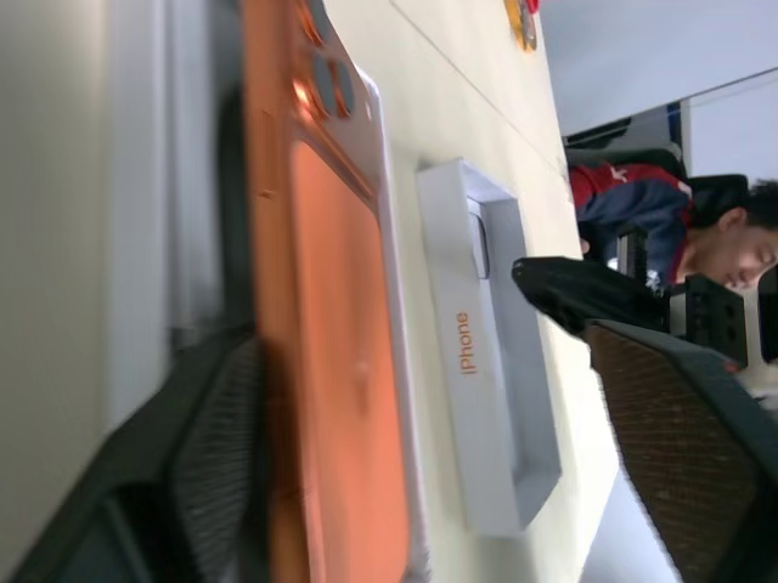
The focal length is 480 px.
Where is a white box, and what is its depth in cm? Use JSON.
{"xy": [501, 491], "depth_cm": 24.7}
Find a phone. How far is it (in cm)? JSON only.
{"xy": [338, 504], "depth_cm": 9.2}
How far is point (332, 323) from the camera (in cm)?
10.3
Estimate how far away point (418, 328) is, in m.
0.245
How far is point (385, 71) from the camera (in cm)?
26.3
